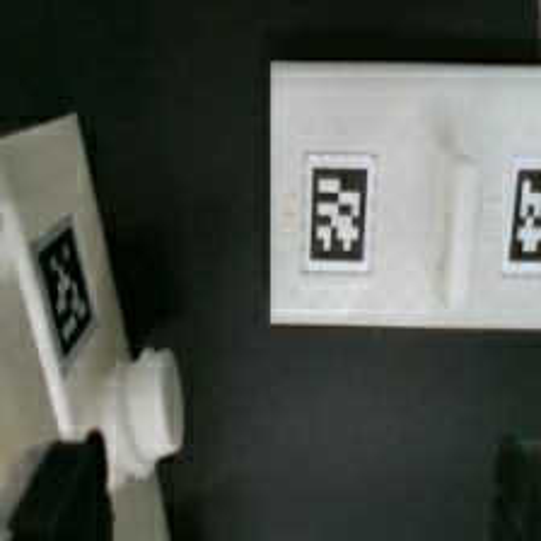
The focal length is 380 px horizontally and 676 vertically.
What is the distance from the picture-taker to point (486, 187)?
138 millimetres

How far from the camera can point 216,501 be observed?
0.173 meters

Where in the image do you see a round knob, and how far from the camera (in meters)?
(146, 406), 0.123 meters

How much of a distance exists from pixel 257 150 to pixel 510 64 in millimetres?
97

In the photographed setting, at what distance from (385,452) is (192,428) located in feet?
0.281

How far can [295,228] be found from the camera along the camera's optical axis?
140 mm

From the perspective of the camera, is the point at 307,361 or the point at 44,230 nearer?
the point at 44,230

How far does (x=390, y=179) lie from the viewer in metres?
0.137

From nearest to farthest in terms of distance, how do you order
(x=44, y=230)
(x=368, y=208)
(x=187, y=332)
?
(x=44, y=230) → (x=368, y=208) → (x=187, y=332)

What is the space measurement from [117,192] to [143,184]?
0.010 meters

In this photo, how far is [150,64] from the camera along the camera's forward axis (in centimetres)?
14.2

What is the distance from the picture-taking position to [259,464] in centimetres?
17.0

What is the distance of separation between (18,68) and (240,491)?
130 mm

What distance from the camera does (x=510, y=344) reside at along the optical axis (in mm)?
162

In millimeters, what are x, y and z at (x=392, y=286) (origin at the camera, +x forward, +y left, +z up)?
(143, -44, -4)

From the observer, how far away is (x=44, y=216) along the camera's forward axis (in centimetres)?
11.8

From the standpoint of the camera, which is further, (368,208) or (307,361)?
(307,361)

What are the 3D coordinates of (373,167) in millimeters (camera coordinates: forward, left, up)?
(136, -35, 20)
